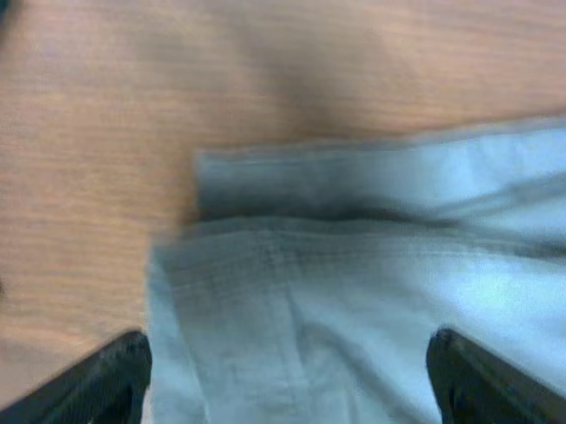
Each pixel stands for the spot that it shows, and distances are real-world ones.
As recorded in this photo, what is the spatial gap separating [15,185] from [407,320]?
217 millimetres

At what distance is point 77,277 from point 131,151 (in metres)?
0.072

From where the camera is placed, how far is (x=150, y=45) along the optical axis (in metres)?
0.226

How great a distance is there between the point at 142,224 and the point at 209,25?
0.125 m

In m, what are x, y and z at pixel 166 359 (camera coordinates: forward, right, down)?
(0.184, -0.056, 0.071)

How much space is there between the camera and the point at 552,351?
0.194m

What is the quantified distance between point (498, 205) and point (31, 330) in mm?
253

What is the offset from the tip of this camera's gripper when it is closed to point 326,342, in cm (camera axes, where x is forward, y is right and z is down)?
(9.4, 2.0, 3.1)

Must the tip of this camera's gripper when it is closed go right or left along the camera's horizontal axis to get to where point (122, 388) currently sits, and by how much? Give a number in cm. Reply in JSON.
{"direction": "left", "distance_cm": 3.7}

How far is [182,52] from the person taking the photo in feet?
0.739

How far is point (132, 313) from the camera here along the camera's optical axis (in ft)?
0.630

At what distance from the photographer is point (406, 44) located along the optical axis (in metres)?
0.231

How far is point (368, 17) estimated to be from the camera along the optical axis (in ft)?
0.769

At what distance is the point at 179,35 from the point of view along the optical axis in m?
0.228

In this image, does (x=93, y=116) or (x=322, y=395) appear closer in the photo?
(x=322, y=395)

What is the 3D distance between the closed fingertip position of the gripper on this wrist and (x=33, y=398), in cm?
5.3

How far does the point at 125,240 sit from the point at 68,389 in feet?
0.467

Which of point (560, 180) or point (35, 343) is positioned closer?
point (35, 343)

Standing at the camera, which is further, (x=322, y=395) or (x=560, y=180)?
(x=560, y=180)

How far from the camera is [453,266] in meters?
0.198

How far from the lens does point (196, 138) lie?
0.214 m

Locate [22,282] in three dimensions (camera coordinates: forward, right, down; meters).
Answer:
(0.194, -0.131, 0.035)

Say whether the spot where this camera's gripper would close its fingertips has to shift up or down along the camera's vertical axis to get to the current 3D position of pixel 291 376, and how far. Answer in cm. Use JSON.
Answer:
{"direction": "down", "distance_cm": 4.6}

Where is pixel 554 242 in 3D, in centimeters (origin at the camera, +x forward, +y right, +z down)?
(20.6, 15.0, 1.7)

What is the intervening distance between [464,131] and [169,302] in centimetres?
18.7
